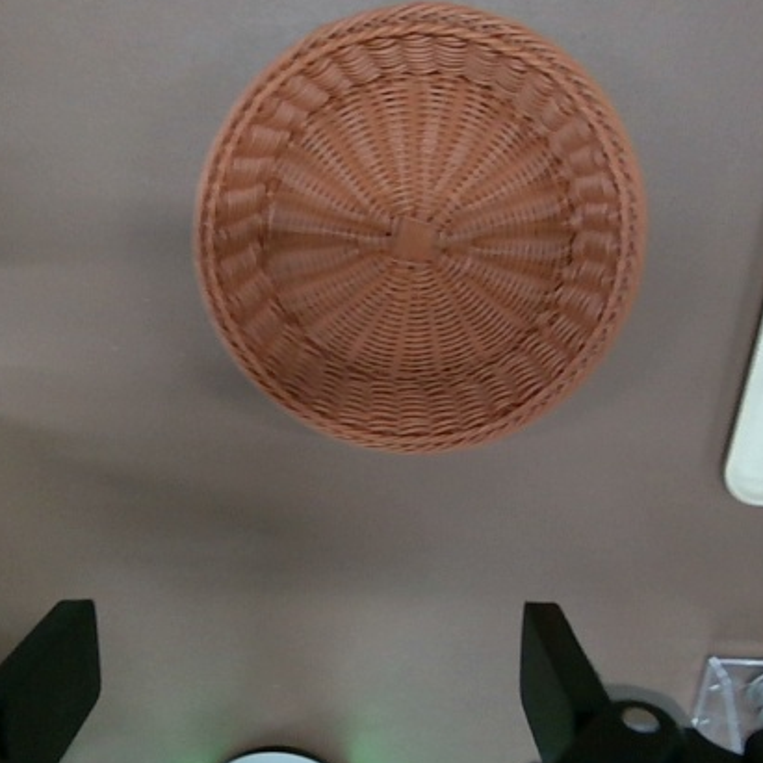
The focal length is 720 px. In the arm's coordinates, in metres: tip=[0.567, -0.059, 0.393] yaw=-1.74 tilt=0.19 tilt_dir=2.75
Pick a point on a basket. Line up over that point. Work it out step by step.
Basket: pixel (422, 225)
Where the gripper would land: (370, 274)
Offset right in the image ≈ 0.038 m
Offset up in the image ≈ 0.036 m
Image right, in the arm's axes = (cos(yaw), sin(yaw)) = (cos(-1.74), sin(-1.74)) = (-0.168, -0.986)
Image up, in the arm's axes = (-sin(yaw), cos(yaw)) = (0.986, -0.168)
Move = offset right · image right + offset up · image up = 0.038 · (-0.168, -0.986) + 0.036 · (0.986, -0.168) = (0.029, -0.044) m
Goal = tip + move = (0.567, -0.059) + (0.029, -0.044) = (0.596, -0.103) m
Distance to move = √(0.029² + (-0.044)²) = 0.053 m
Lined up already (within 0.02 m)? 0.053 ≥ 0.02, so no
